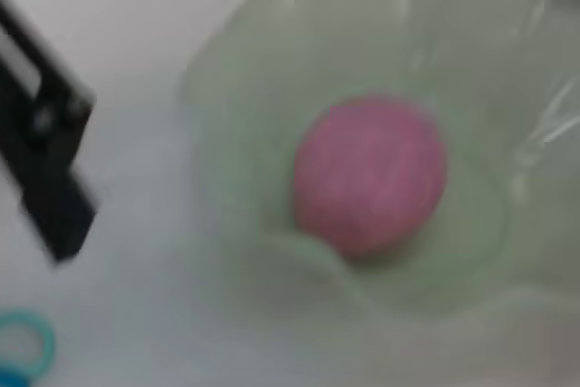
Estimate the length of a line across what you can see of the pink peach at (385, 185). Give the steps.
Real size ≈ 6.0 cm
Endpoints: (306, 134), (429, 214)
Apparent size = √((429 − 306)² + (214 − 134)²) = 147 px
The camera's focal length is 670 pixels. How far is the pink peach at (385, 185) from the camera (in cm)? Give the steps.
Distance from the camera = focal length × real size ÷ apparent size = 670 × 6.0 ÷ 147 = 27.3 cm
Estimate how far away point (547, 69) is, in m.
0.332
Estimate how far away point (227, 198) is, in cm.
26.8
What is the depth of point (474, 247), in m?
0.311
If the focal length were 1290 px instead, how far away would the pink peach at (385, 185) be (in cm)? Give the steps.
Distance from the camera = focal length × real size ÷ apparent size = 1290 × 6.0 ÷ 147 = 52.7 cm
